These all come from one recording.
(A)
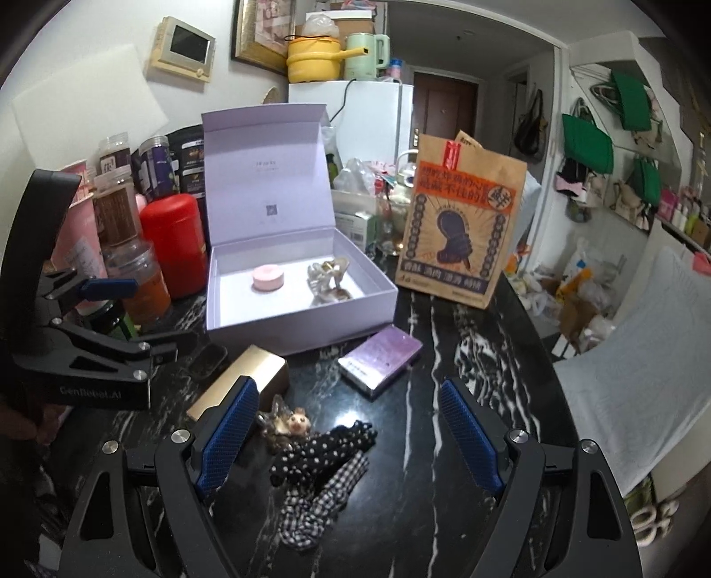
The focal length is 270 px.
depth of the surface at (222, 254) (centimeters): 42.3
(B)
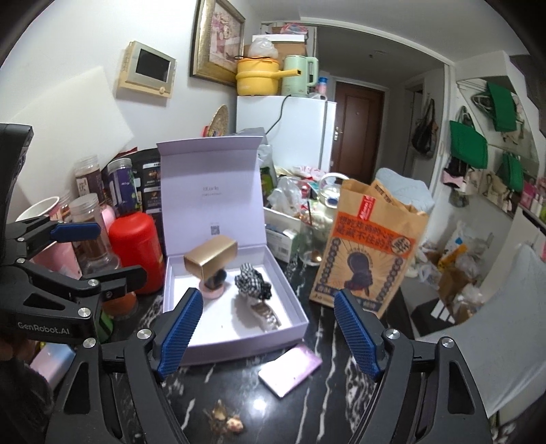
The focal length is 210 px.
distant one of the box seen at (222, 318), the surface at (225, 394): box seen at (222, 318)
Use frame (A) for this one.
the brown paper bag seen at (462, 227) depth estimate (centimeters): 34.8
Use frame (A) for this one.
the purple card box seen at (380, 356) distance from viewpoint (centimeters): 29.2
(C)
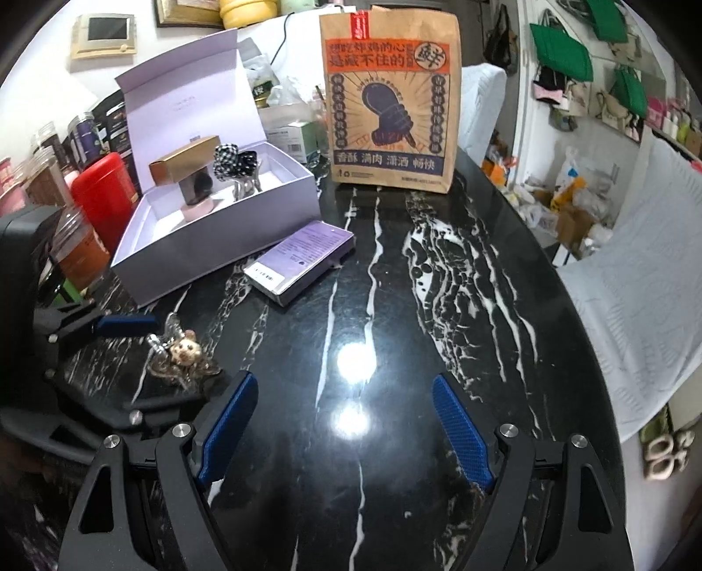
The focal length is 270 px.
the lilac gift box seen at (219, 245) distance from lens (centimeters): 23.5
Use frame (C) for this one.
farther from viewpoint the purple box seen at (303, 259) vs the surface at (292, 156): surface at (292, 156)
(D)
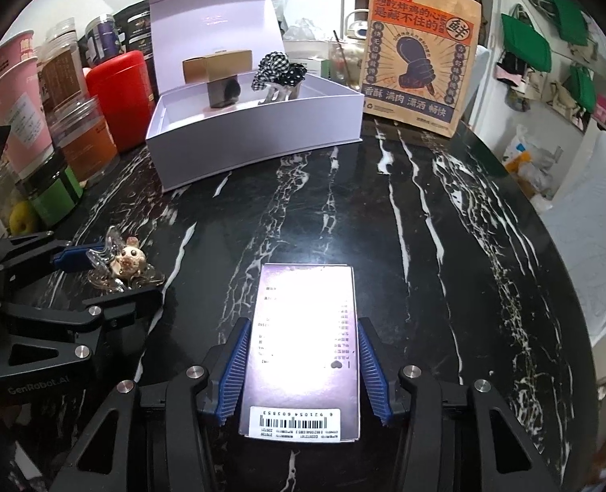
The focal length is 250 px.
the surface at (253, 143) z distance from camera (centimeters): 21.8
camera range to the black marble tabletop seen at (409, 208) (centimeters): 19.1
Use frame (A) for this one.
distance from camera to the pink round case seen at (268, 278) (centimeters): 39.8
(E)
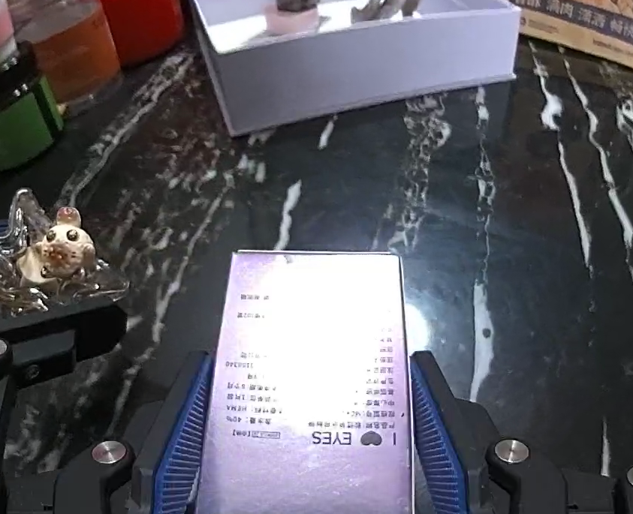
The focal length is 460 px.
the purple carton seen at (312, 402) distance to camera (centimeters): 10.8
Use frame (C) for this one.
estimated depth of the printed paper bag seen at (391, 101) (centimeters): 24.1
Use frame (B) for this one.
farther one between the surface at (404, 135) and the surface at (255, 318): surface at (404, 135)
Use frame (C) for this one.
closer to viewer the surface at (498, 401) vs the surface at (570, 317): surface at (498, 401)
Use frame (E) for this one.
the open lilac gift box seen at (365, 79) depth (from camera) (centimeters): 28.6
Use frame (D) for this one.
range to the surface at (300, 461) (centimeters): 8.1
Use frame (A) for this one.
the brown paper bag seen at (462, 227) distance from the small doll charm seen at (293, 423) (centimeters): 32.0
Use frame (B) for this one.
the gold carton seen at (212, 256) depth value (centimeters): 34.6
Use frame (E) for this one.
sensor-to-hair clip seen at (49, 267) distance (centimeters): 12.5
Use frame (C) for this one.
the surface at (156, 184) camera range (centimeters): 26.8
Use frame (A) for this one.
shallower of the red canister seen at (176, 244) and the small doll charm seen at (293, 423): small doll charm
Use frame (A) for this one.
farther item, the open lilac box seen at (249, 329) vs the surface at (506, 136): surface at (506, 136)
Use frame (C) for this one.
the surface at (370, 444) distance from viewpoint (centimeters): 13.3
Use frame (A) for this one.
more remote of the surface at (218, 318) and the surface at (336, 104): surface at (336, 104)
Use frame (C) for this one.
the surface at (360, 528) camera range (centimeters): 10.1
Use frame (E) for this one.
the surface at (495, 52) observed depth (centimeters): 29.8
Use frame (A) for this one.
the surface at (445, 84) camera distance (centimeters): 269.4
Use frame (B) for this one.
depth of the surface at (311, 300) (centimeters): 41.0
